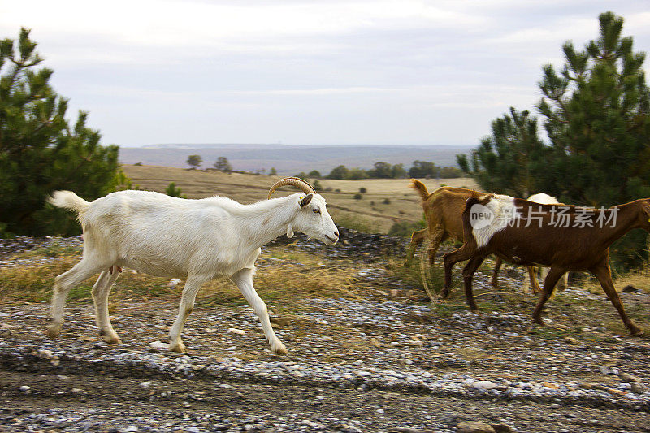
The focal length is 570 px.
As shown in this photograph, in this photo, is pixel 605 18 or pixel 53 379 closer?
pixel 53 379

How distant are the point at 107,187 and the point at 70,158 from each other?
1.07 metres

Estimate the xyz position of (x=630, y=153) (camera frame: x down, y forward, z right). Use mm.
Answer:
(-1266, 11422, 6093)

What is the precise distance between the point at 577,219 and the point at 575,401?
130 inches

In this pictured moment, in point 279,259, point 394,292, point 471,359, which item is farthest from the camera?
point 279,259

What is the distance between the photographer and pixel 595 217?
7703 millimetres

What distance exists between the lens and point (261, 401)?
16.1ft

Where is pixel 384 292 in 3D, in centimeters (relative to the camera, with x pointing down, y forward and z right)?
(123, 930, 97)

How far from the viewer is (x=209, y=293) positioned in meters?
8.69

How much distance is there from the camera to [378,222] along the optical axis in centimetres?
2498

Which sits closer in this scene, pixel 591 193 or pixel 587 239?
pixel 587 239

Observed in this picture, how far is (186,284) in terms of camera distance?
6016mm

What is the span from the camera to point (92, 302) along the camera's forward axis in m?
8.04

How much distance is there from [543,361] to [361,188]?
107 ft

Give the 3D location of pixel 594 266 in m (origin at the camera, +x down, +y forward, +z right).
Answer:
(0.68, 7.69, 3.62)

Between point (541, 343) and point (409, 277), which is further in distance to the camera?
point (409, 277)

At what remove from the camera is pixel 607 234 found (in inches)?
296

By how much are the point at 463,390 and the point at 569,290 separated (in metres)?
5.75

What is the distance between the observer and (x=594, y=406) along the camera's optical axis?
5082 mm

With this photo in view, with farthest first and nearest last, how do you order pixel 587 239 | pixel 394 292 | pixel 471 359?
1. pixel 394 292
2. pixel 587 239
3. pixel 471 359

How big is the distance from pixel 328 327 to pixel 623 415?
3489 mm

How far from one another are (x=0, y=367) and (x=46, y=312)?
2.03 meters

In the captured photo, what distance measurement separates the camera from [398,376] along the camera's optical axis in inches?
221
